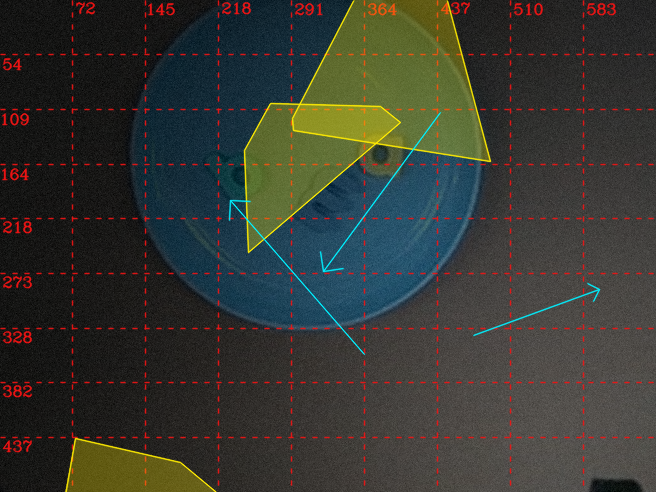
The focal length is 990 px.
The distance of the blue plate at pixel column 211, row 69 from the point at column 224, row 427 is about 22 cm.
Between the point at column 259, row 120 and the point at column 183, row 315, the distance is 13 cm.
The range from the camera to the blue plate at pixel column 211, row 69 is 56 cm.
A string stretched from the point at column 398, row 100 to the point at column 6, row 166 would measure 23 cm.
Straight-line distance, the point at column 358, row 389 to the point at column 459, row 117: 18 cm.
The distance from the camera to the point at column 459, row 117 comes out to 56 cm.
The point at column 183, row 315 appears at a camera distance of 60 cm.
